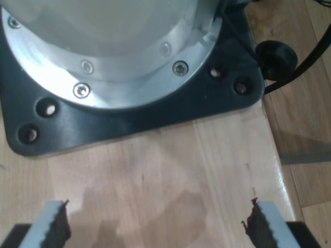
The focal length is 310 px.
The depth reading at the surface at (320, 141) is 88.7 cm.
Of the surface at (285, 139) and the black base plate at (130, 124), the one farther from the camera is the surface at (285, 139).
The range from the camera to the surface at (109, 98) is 16.5 cm.
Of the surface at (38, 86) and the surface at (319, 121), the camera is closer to the surface at (38, 86).
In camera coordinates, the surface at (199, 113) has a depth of 17.6 cm.
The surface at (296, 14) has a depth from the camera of 95.6 cm.
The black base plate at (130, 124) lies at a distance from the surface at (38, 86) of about 5.5 cm.
